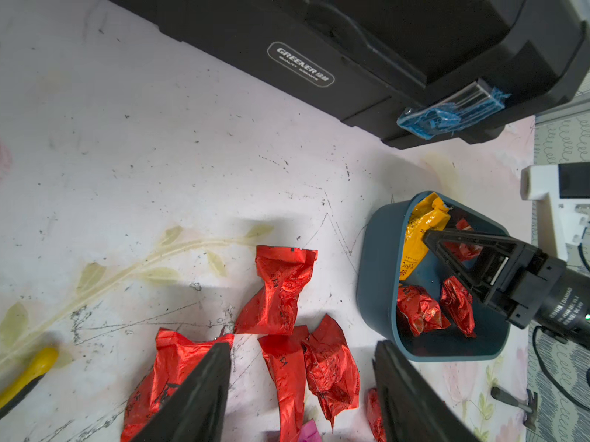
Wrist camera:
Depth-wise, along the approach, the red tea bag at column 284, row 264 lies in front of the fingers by 10.6 cm.
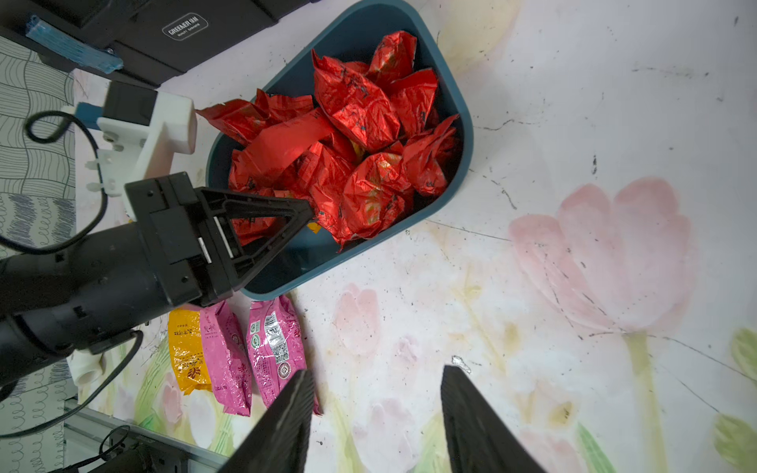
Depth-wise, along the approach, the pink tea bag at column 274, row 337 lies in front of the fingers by 14.2 cm.
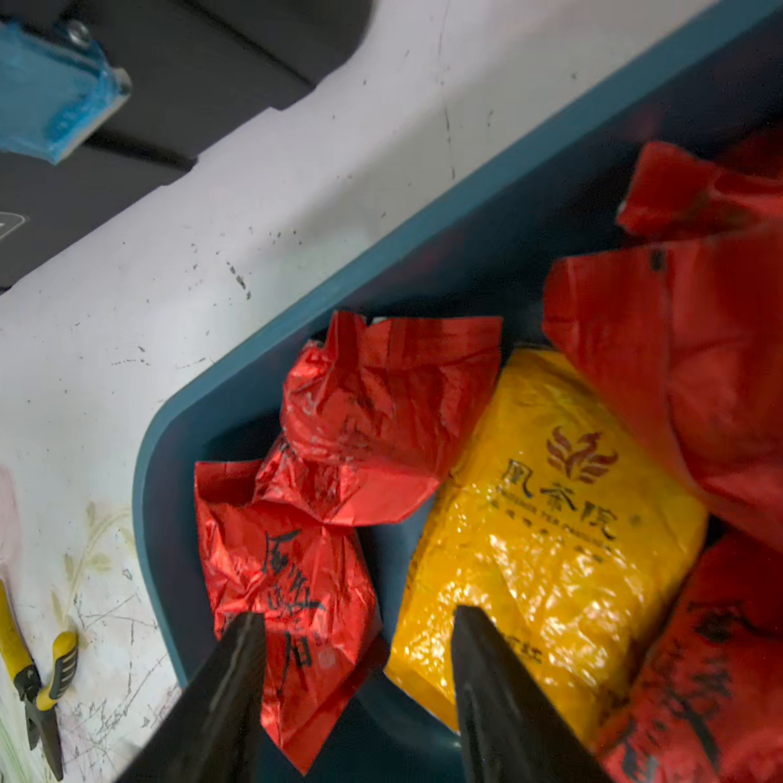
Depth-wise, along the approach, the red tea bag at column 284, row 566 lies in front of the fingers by 4.5 cm.
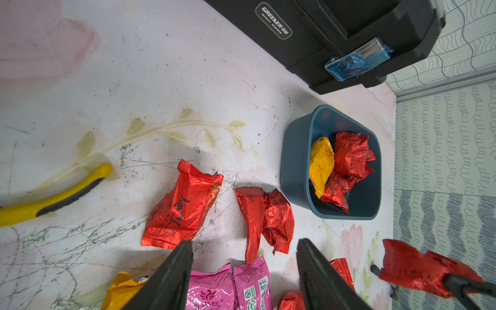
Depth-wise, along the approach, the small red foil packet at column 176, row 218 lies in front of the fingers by 6.5 cm.
